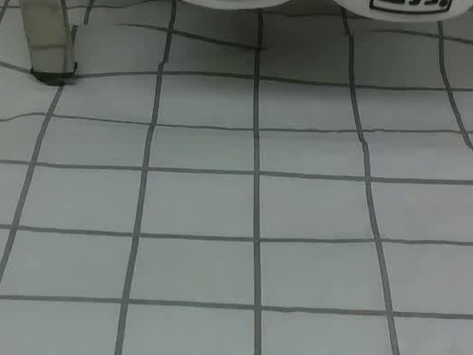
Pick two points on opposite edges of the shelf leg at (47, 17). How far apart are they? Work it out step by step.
Real span ≈ 2.1 cm
Edges: (23, 21), (67, 14)
Apparent span = √((67 - 23)² + (21 - 14)²) = 45 px
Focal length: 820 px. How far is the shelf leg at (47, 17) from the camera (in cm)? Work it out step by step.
Distance = focal length × real span / apparent span = 820 × 2.1 / 45 = 38.3 cm
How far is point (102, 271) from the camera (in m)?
0.31
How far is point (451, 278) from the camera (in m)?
0.31
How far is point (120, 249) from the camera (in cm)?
32.0
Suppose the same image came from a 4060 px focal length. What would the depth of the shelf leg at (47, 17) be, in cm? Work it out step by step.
Distance = focal length × real span / apparent span = 4060 × 2.1 / 45 = 189.5 cm
